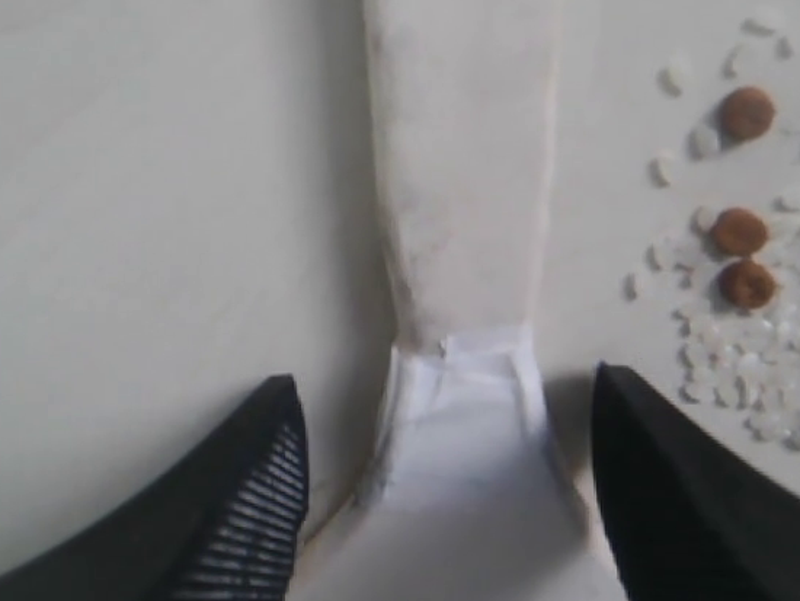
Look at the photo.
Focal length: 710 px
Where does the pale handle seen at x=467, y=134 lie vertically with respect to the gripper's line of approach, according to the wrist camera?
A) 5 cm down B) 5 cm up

B) 5 cm up

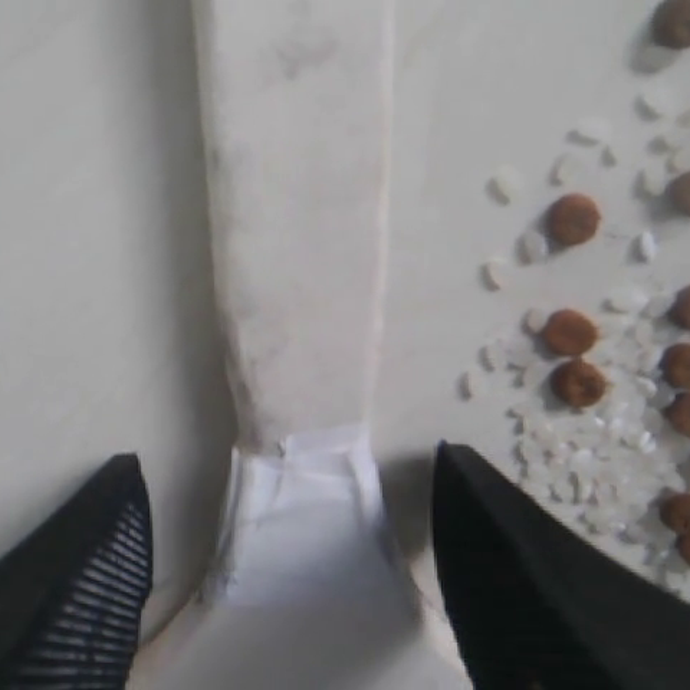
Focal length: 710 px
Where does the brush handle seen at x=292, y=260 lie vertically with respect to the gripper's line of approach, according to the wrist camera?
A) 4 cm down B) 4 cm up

B) 4 cm up

